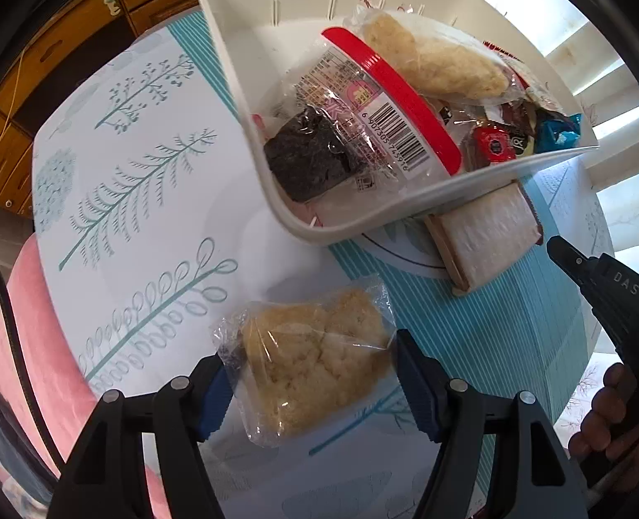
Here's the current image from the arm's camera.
Who's closer to the camera, the point at [221, 218] or the point at [359, 316]? the point at [359, 316]
Give the depth of the point at [362, 167] relative to the camera. A rough figure will do. 11cm
How far are the point at [362, 167] and the point at [221, 218] from each other? A rough figure will do. 9cm
Looking at this photo, is the point at [280, 61] farther from the camera than the point at [295, 179]? True or false? true
